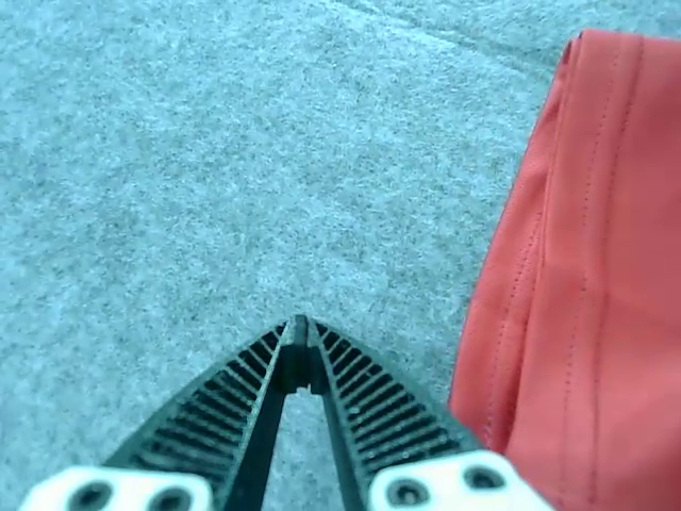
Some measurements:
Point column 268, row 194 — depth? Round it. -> 18 cm
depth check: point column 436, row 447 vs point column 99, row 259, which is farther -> point column 99, row 259
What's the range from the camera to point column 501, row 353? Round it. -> 13 cm
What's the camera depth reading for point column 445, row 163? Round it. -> 17 cm
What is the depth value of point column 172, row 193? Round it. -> 18 cm
